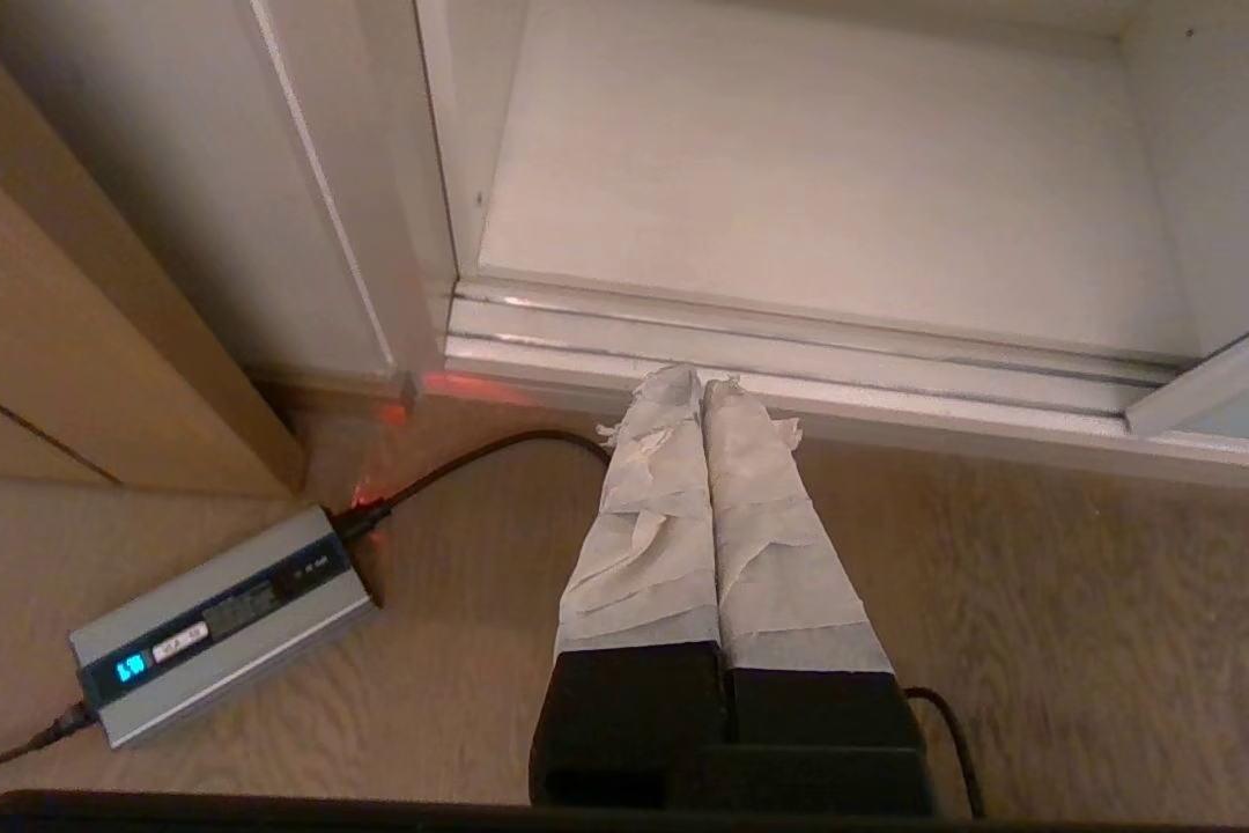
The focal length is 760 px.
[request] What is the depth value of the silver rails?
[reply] 74.2 cm.
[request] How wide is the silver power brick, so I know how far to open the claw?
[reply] 10.0 cm.
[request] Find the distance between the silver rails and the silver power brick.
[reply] 57.1 cm.
